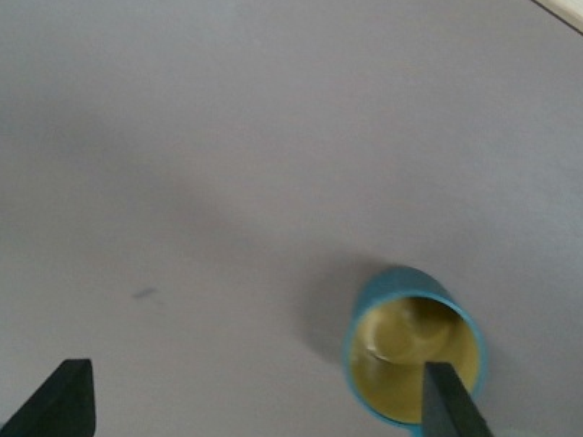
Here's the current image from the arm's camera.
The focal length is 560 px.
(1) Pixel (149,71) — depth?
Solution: That's 442 mm.
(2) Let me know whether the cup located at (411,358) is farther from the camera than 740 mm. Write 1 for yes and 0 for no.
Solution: 0
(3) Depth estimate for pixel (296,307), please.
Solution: 440 mm, roughly.
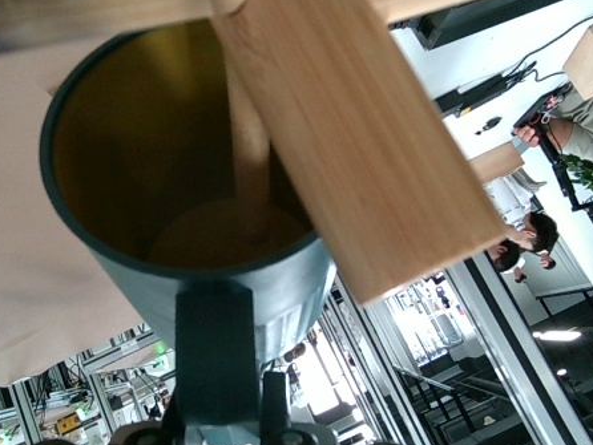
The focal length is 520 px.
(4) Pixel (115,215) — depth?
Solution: That's 156 mm.
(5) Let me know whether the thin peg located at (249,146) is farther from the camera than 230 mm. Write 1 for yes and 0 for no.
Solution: 0
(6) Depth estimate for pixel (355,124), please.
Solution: 73 mm, roughly.
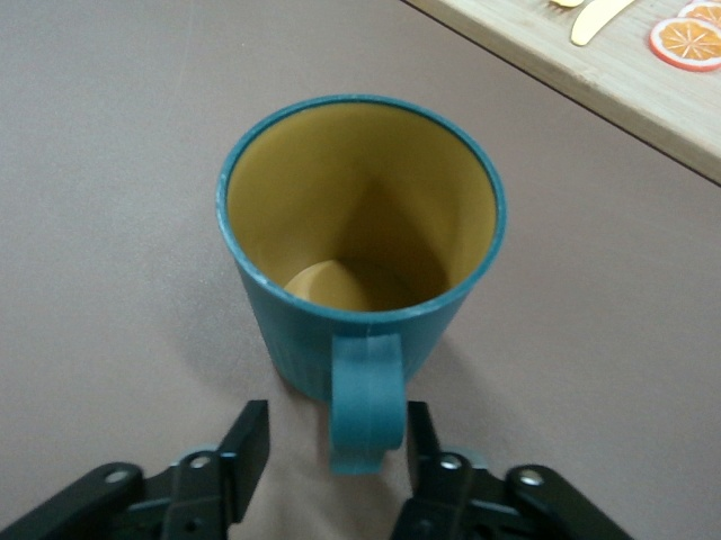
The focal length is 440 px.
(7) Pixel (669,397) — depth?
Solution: That's 201 mm.
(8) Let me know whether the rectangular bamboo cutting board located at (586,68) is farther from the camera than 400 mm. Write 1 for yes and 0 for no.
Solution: 0
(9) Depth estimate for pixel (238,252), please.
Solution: 108 mm, roughly.
